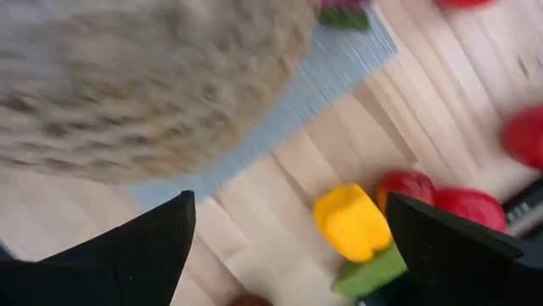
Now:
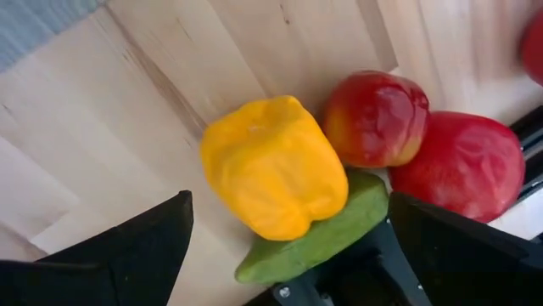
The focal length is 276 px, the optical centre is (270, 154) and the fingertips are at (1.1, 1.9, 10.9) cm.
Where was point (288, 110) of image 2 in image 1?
[355, 192]
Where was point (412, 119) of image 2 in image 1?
[422, 194]
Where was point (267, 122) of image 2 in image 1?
[345, 197]
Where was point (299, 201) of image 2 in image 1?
[366, 238]
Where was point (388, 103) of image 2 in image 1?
[407, 186]
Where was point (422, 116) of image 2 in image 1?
[428, 192]
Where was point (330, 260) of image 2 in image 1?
[392, 285]
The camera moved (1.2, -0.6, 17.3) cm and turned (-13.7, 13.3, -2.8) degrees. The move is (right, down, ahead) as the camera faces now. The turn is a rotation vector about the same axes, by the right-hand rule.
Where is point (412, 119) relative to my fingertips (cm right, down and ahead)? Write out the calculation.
In image 1: (422, 194)
Lens distortion: small
With the camera's turn undone = (422, 194) rotated by (13.7, -13.3, 2.8) degrees = (345, 132)
Parallax in x = 345 - 412 = -67 px
Pixels from centre = 345 - 270 = 75 px
Depth = (focal length * move right - pixels from centre * move ahead) / parallax = (276 * 1.2 - 75 * 17.3) / (-67) = (331.2 - 1297.5) / (-67) = -966.3 / (-67) = 14.4 cm
Right of the camera ~ 7.5 cm
Down from the camera ~ -1.9 cm
Offset = (right, down, depth) - fingertips = (7.5, -1.9, 14.4) - (1.1, 1.9, 10.9) = (6.4, -3.8, 3.5) cm
Is that point where the fingertips would close? no
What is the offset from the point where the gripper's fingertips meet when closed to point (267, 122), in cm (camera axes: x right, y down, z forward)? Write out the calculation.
In image 1: (345, 197)
Lens distortion: small, but the parallax is too slight for a reliable depth
Depth ~ 13.5 cm
Right of the camera = (x - centre x) * depth / focal length = (267 - 270) * 13.5 / 276 = -0.1 cm
Down from the camera = (y - centre y) * depth / focal length = (122 - 154) * 13.5 / 276 = -1.6 cm
Offset = (right, down, depth) - fingertips = (-0.1, -1.6, 13.5) - (1.1, 1.9, 10.9) = (-1.2, -3.5, 2.6) cm
Is that point where the fingertips would close? no
